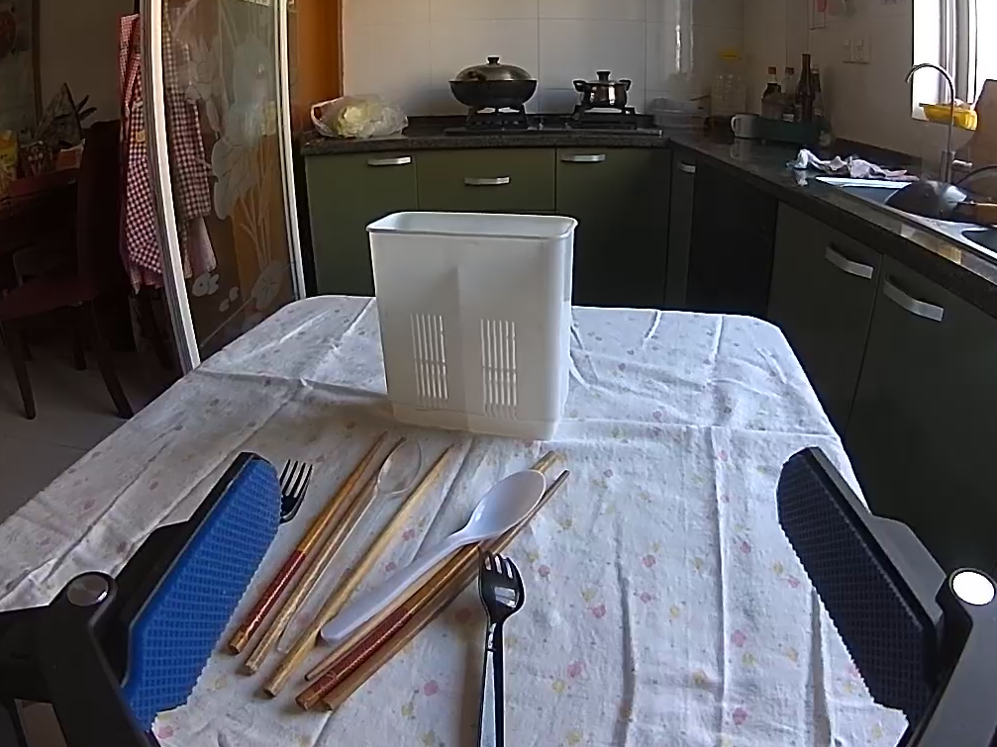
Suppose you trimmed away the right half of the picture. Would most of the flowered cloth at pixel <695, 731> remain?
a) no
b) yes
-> a
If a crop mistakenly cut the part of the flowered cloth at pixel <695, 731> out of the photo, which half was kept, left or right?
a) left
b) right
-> a
